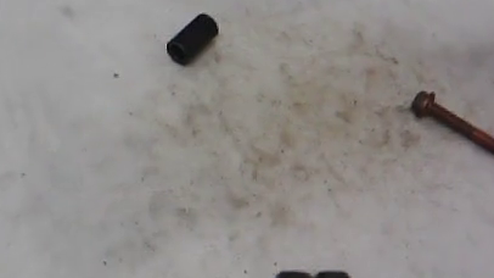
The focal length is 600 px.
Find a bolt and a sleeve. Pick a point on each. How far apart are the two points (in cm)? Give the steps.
Bolt: at (459, 122), depth ≈ 42.8 cm
Sleeve: at (190, 39), depth ≈ 38.4 cm
Offset in the image plane ≈ 19.0 cm
Depth offset = 42.8 − 38.4 = 4.4 cm
Total distance = √(offset in the image plane² + depth offset²) = √(19.0² + 4.4²) = 19.5 cm
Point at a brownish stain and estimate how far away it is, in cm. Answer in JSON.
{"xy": [299, 115], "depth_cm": 39.9}
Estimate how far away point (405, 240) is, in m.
0.376
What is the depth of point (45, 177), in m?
0.323
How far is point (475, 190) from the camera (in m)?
0.414
